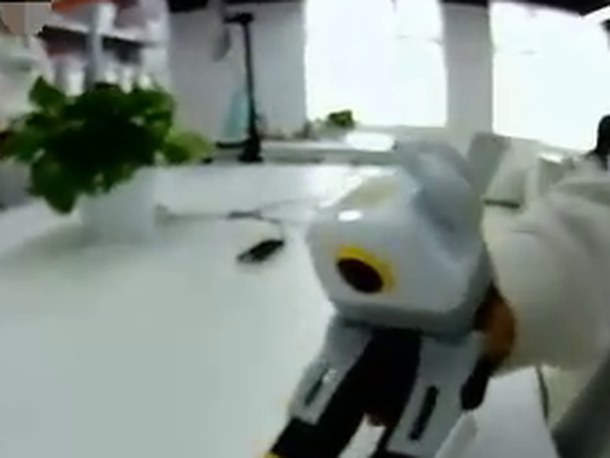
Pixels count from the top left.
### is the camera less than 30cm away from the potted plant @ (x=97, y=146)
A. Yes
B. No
B

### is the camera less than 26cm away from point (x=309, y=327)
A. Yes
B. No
B

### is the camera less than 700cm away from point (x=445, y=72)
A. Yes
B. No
A

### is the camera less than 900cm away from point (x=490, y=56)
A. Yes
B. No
A

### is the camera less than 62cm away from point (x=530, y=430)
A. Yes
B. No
A

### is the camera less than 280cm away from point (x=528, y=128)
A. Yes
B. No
B

